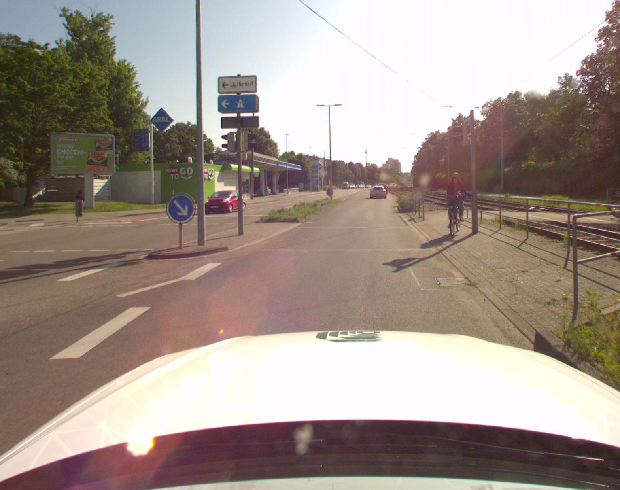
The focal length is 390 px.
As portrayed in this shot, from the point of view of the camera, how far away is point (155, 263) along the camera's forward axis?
8268 millimetres

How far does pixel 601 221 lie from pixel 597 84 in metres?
32.2

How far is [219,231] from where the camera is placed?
13.6m

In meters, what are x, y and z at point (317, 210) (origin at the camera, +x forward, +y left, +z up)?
(21.52, -0.48, 1.90)

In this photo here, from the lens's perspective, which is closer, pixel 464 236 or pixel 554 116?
pixel 464 236

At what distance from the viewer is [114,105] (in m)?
49.5

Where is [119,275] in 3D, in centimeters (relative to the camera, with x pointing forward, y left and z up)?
(718, 320, -47)

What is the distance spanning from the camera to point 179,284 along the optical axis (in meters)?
6.46

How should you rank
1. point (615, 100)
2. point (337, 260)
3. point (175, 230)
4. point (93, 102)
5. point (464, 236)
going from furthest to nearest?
1. point (615, 100)
2. point (93, 102)
3. point (175, 230)
4. point (464, 236)
5. point (337, 260)

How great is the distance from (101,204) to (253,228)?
22269 millimetres

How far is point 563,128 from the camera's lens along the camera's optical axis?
126 ft

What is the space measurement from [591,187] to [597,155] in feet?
7.28

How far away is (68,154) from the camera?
28375mm

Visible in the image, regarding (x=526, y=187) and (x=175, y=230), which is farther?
(x=526, y=187)

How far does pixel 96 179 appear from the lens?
34355mm

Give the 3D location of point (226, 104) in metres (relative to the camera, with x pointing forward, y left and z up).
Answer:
(11.55, 2.49, 4.16)

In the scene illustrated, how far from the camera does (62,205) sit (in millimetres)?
30138

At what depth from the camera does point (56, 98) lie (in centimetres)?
2597

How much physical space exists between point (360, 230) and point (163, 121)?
2541cm

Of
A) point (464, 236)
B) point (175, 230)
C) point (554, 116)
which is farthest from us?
point (554, 116)

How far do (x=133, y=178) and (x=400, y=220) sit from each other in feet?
97.4

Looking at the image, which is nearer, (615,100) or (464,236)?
(464,236)

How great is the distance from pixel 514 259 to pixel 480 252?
3.11 feet
